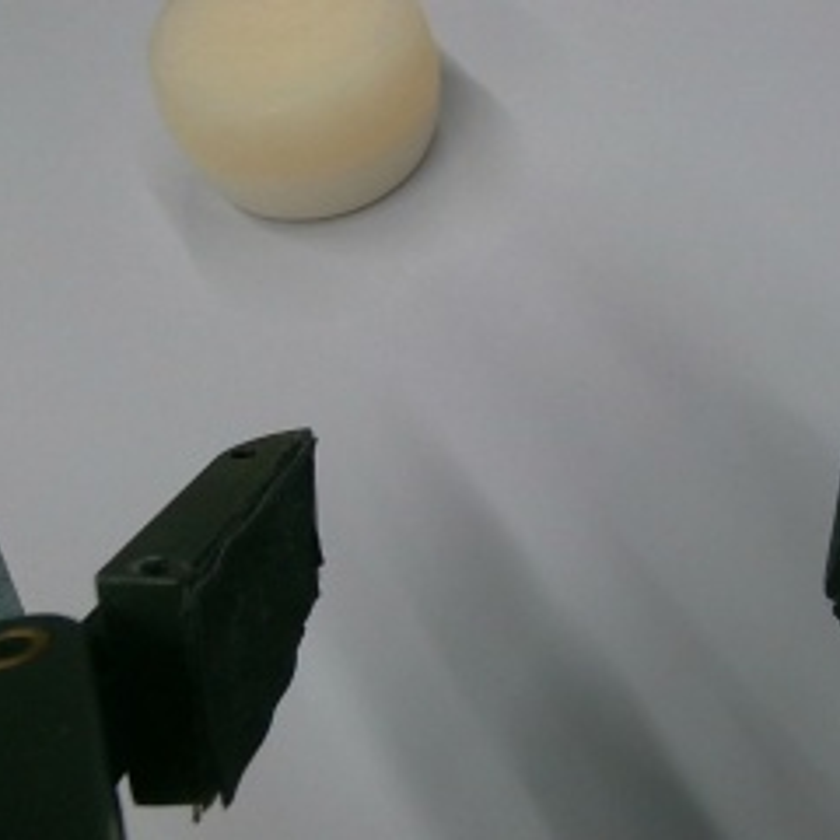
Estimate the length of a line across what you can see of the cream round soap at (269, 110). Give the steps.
True size ≈ 6.1 cm
Endpoints: (162, 110), (435, 110)
Size in the image = 435 − 162 = 273 px
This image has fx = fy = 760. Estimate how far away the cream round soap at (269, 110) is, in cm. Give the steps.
Depth = focal length × true size / size in the image = 760 × 6.1 / 273 = 17.0 cm
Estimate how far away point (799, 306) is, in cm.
15.9
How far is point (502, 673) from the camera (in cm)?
13.5
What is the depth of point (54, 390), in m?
0.17
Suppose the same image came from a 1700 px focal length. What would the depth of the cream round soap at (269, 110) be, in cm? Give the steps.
Depth = focal length × true size / size in the image = 1700 × 6.1 / 273 = 38.0 cm
